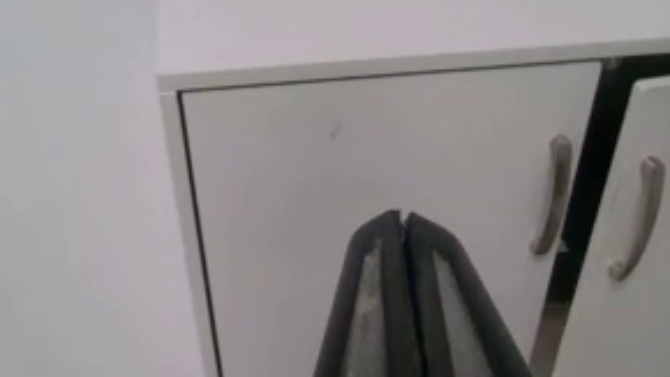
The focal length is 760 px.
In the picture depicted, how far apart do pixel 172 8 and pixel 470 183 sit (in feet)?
0.75

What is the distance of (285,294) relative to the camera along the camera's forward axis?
536mm

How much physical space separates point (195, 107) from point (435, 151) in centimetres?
15.6

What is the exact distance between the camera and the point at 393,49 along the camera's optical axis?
0.46m

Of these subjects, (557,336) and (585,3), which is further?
(557,336)

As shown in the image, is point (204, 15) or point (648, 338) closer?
point (204, 15)

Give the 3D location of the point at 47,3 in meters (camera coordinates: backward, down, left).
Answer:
(-0.719, -0.168, 0.265)

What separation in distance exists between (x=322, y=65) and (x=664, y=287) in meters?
0.36

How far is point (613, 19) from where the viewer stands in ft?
1.66

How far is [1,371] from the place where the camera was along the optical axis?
3.119 ft

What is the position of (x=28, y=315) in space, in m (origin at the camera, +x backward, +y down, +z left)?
(-0.908, 0.155, 0.372)

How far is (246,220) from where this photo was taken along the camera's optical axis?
0.49 meters

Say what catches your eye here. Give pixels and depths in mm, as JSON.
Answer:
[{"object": "cabinet", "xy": [368, 121], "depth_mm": 473}]

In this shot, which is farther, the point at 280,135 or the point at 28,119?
the point at 28,119

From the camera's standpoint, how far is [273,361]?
571mm

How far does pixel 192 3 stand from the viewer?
52.1 centimetres

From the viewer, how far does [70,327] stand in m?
0.93

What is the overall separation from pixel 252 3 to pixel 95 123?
333 mm
